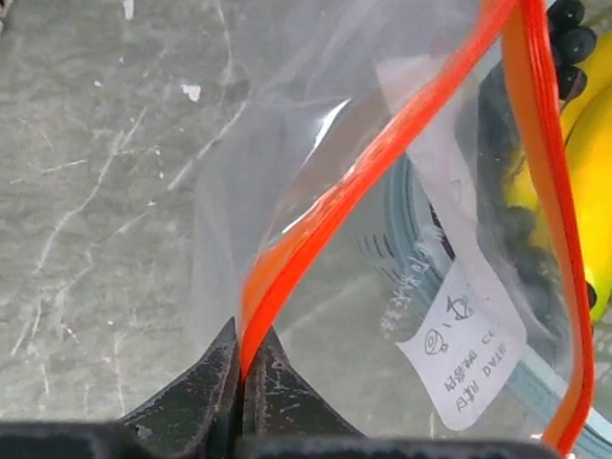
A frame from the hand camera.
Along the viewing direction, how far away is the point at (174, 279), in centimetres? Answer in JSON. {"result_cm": 37.1}
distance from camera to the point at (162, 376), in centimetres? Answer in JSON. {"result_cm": 36.4}
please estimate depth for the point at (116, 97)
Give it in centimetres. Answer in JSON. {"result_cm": 37.5}
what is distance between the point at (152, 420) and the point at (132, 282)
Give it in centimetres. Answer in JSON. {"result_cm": 30.0}
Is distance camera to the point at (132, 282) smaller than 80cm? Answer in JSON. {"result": true}
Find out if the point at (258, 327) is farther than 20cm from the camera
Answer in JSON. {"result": false}
